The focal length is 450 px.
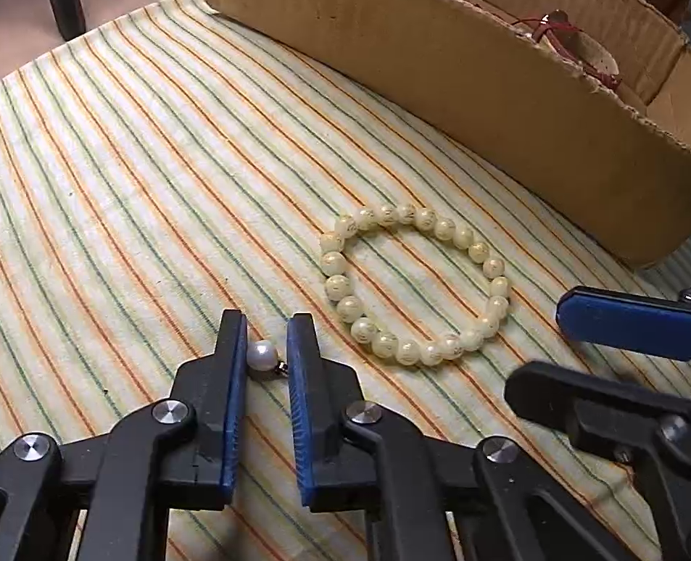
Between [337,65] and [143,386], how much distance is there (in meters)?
0.151

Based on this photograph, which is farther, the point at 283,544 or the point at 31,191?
the point at 31,191

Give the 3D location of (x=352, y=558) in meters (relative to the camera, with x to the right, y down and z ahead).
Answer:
(0.005, 0.075, 0.103)

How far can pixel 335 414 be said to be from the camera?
8.7cm

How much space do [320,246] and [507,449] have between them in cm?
8.6

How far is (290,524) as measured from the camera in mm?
104

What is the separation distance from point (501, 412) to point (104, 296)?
0.413 feet

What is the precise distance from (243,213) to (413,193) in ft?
0.203

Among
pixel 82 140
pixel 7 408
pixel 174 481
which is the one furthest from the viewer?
pixel 82 140

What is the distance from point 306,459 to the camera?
0.258 feet

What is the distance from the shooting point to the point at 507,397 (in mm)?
114

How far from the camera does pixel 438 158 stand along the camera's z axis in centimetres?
17.1

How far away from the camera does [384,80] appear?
0.562ft

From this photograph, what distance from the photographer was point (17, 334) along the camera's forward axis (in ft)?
0.348

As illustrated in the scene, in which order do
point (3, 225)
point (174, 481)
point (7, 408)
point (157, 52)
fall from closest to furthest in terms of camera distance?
point (174, 481), point (7, 408), point (3, 225), point (157, 52)

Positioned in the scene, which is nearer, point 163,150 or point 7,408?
point 7,408

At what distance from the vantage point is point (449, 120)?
0.170 meters

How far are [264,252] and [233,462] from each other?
7.5cm

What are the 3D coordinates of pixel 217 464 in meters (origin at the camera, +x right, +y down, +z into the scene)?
(-0.021, 0.034, 0.074)

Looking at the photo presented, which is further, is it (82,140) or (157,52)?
(157,52)

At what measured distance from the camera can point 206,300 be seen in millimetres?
127

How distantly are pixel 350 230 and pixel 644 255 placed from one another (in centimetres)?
12.8

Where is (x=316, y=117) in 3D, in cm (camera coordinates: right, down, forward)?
(-1.0, -6.4, 16.9)
